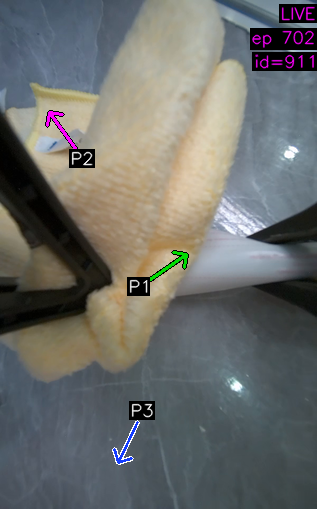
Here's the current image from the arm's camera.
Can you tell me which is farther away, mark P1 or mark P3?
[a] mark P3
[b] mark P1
a

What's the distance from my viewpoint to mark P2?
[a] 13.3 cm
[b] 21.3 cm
a

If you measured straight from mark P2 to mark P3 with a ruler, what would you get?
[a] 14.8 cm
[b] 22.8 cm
b

